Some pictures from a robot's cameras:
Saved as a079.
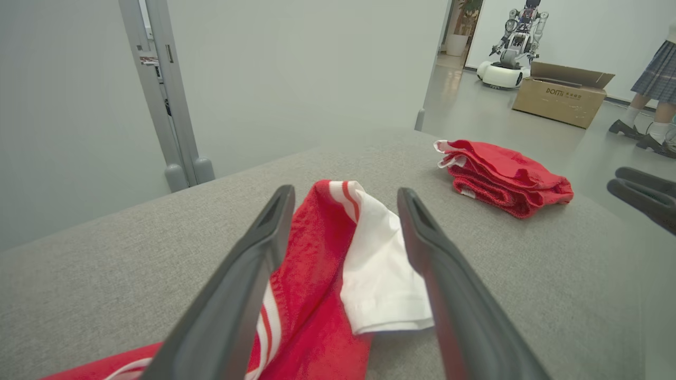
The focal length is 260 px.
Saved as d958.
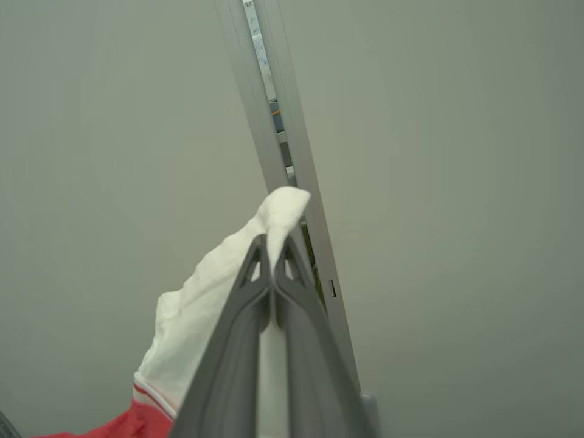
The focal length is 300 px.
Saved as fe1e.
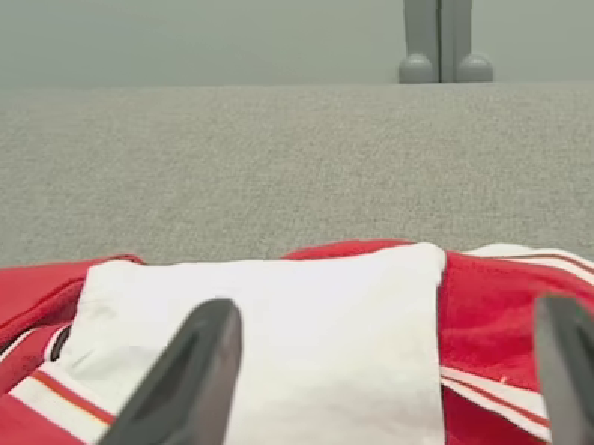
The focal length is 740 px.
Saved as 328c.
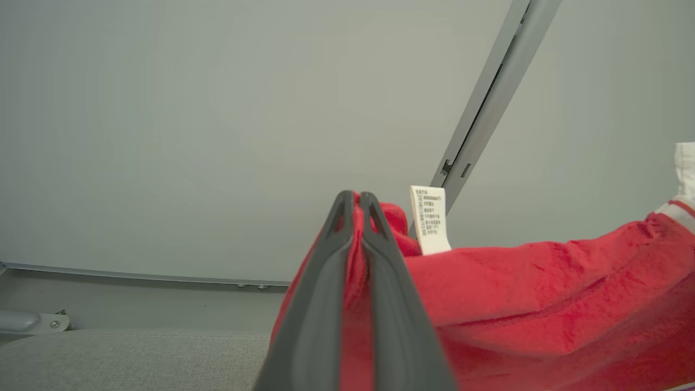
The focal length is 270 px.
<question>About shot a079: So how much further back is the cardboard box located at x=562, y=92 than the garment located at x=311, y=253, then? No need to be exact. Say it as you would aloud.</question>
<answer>Two hundred fifty-three centimetres.</answer>
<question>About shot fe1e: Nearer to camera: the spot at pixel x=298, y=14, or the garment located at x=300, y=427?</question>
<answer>The garment located at x=300, y=427.</answer>
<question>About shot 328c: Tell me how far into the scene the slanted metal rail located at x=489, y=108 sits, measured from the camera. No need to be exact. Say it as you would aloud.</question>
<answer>Forty-nine centimetres.</answer>
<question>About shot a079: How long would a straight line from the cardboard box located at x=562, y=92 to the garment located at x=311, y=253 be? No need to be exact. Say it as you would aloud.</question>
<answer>Three hundred sixty-six centimetres.</answer>
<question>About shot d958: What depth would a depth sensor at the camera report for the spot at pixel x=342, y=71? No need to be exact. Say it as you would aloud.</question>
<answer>Forty-four centimetres.</answer>
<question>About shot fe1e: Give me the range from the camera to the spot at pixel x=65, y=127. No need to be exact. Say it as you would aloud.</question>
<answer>Fifty centimetres.</answer>
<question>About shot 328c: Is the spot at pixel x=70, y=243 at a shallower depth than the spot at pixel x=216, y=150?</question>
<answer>No.</answer>
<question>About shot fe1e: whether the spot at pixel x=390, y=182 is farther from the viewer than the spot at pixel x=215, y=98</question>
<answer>No.</answer>
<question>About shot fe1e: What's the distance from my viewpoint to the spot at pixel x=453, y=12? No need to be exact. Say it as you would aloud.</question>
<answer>Eighty centimetres.</answer>
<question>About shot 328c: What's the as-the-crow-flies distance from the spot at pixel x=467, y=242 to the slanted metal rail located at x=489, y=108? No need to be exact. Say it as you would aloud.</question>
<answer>Thirty-four centimetres.</answer>
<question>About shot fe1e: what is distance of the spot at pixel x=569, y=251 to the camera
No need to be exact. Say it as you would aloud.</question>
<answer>Twenty-nine centimetres.</answer>
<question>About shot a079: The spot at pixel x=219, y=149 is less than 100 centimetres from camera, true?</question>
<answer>Yes.</answer>
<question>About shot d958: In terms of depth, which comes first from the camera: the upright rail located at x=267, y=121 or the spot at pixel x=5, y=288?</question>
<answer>The upright rail located at x=267, y=121.</answer>
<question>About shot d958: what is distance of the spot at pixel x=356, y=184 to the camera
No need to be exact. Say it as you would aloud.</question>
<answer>Forty-nine centimetres.</answer>
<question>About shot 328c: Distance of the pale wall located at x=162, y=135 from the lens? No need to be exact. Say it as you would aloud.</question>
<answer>Forty-six centimetres.</answer>
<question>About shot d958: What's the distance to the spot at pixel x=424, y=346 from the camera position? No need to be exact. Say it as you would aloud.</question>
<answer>Fifty-six centimetres.</answer>
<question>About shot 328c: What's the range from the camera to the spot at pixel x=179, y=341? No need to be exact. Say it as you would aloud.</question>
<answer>Thirty-one centimetres.</answer>
